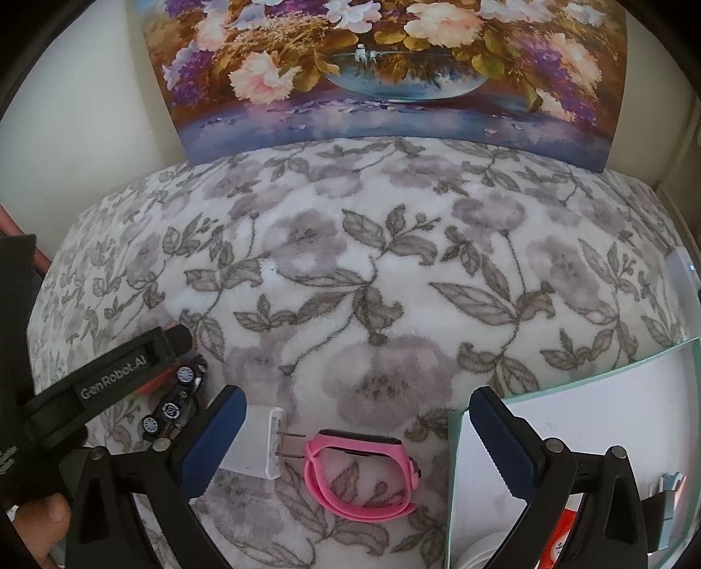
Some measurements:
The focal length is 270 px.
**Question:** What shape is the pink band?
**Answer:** A rounded loop

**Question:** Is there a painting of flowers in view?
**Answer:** Yes, at the top

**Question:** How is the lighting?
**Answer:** The lighting is dim and fairly even, with darkened corners.

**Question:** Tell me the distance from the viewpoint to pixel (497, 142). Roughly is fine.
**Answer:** Looks like 23 centimeters.

